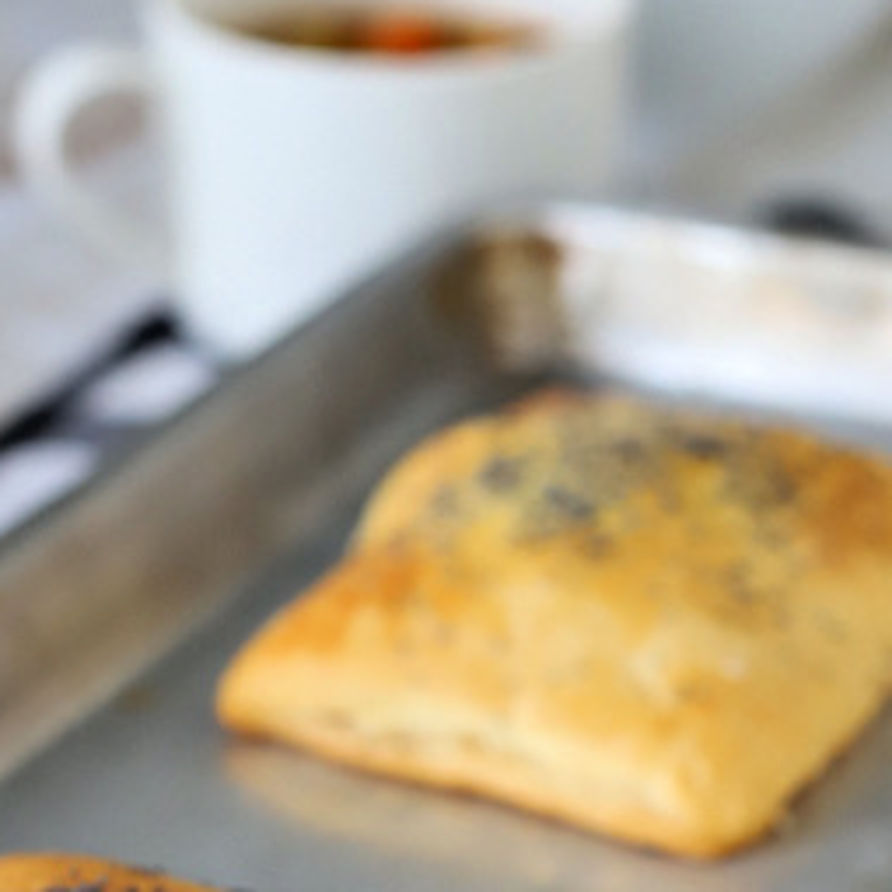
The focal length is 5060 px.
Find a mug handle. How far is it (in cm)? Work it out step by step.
Pixel: (61, 166)
Edges: (61, 47), (117, 257)
Size in pixels = √((117 − 61)² + (257 − 47)²) = 217 px
Actual size ≈ 3.9 cm
Distance = focal length × actual size ÷ size in pixels = 5060 × 3.9 ÷ 217 = 90.9 cm
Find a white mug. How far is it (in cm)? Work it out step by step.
Pixel: (334, 117)
Edges: (40, 194), (634, 12)
Size in pixels = √((634 − 40)² + (194 − 12)²) = 621 px
Actual size ≈ 11.1 cm
Distance = focal length × actual size ÷ size in pixels = 5060 × 11.1 ÷ 621 = 90.4 cm
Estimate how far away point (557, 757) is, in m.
0.780
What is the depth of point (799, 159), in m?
1.021
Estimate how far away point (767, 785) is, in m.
0.776
